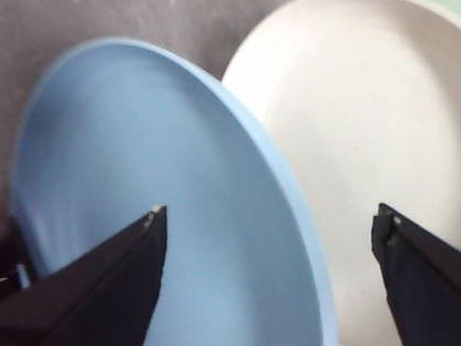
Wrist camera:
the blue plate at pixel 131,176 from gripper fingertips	12.8 centimetres
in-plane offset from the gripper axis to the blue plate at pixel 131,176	left: 6.7 centimetres, then down: 3.8 centimetres
